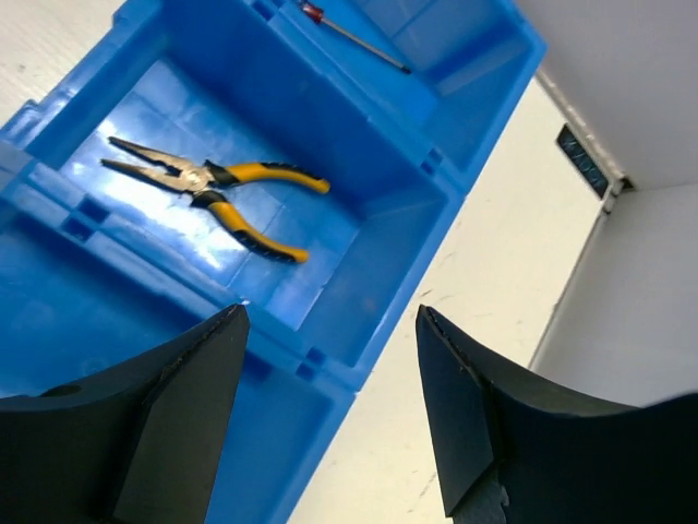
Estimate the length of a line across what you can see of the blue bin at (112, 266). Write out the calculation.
Real size ~ 23.9 cm
Opposite edges: (51, 92), (413, 291)
Size in pixels = sqrt((413 - 51)**2 + (291 - 92)**2) = 413 px
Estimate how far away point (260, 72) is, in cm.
27.6
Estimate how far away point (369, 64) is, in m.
0.385
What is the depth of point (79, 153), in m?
0.284
